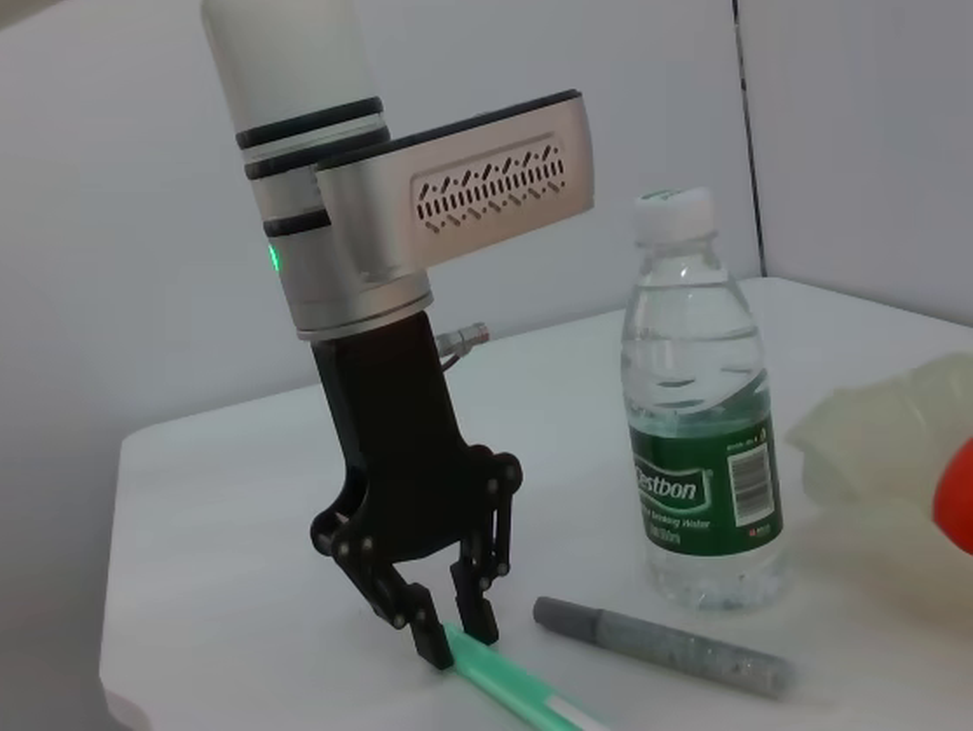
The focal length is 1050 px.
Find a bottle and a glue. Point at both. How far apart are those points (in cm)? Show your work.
Bottle: pixel (698, 417), depth ≈ 43.8 cm
Glue: pixel (660, 644), depth ≈ 42.1 cm
Offset in the image plane ≈ 9.0 cm
Depth offset = 43.8 - 42.1 = 1.7 cm
Total distance = √(offset in the image plane² + depth offset²) = √(9.0² + 1.7²) = 9.2 cm
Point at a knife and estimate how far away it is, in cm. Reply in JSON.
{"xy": [530, 693], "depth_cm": 40.4}
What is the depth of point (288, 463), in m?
0.727
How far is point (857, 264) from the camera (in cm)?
87.4
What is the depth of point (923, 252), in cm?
79.6
